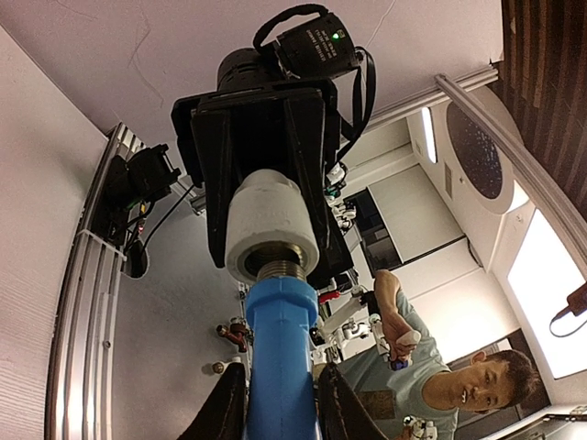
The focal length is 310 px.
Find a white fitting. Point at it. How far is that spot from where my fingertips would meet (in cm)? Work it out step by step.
Where the fingertips would meet: at (286, 372), depth ≈ 9.4 cm
White fitting: at (268, 211), depth ≈ 11.9 cm
Ahead = object depth - fingertip depth = 11.9 - 9.4 = 2.5 cm
Right of the fingertips ≈ -0.7 cm
Down from the fingertips ≈ -5.3 cm
Straight-line distance = √(ahead² + right² + down²) = √(2.5² + (-0.7)² + (-5.3)²) = 5.9 cm
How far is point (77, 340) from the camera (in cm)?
33.8
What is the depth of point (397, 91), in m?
0.673
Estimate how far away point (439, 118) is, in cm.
357.8
